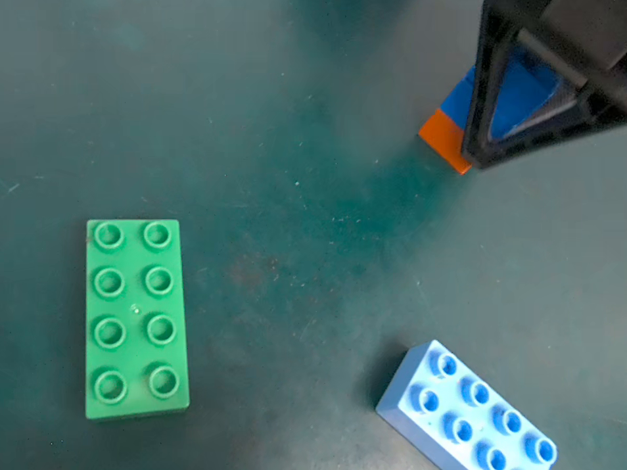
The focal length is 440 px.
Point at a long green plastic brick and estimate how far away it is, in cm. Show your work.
Position in the image: (137, 330)
Endpoints: (137, 220), (137, 415)
Apparent span = 415 - 220 = 195 px
Actual span ≈ 6.2 cm
Depth = focal length * actual span / apparent span = 440 * 6.2 / 195 = 14.0 cm
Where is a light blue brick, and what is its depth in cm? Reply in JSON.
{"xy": [439, 404], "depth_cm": 16.1}
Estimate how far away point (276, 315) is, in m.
0.177
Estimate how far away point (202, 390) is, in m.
0.161
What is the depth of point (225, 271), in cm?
17.8
